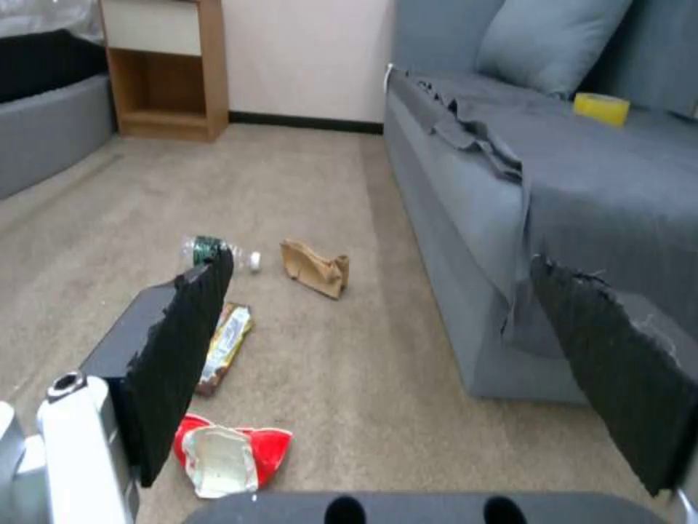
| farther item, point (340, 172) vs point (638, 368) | point (340, 172) |
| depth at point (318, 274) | 826 mm |
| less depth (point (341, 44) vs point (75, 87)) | point (75, 87) |
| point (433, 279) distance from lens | 829 mm |
